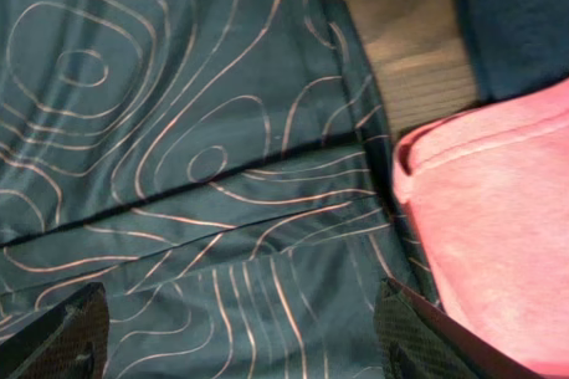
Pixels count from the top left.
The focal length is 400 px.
If I poke the red T-shirt at (541, 218) on its right side, will it slide toward the centre of the photo? Answer in JSON.
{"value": "yes"}
To drag the red T-shirt at (541, 218) toward the centre of the photo, which way should it be pulled, left or right? Answer in JSON.
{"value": "left"}
